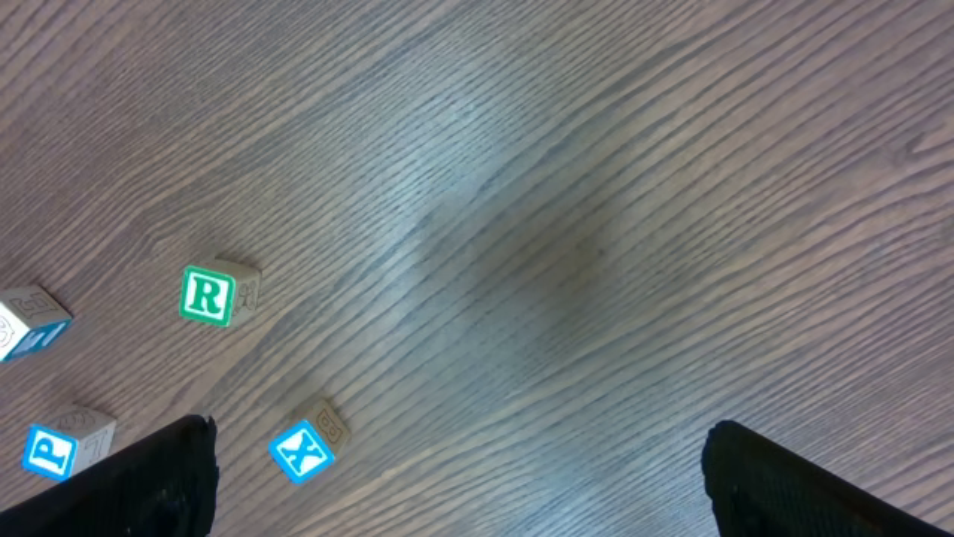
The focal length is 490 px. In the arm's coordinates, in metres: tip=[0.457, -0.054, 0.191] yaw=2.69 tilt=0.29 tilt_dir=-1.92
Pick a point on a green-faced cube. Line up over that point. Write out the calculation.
Green-faced cube: pixel (219, 282)
Spot straight below the gripper: (484, 279)
Offset right in the picture ≈ -0.146 m
Offset up in the picture ≈ 0.001 m
Picture right, in the arm's axes = (cos(yaw), sin(yaw)) = (cos(2.69), sin(2.69)) = (-0.900, 0.436)
Picture up, in the arm's axes = (-sin(yaw), cos(yaw)) = (-0.436, -0.900)
Move = offset right · picture right + offset up · picture up = -0.146 · (-0.900, 0.436) + 0.001 · (-0.436, -0.900) = (0.131, -0.065) m
New position = tip + move = (0.457, -0.054) + (0.131, -0.065) = (0.588, -0.119) m
Distance to move = √(0.131² + (-0.065)²) = 0.146 m
Lined up before the move (within 0.02 m)? 0.146 ≥ 0.02, so no
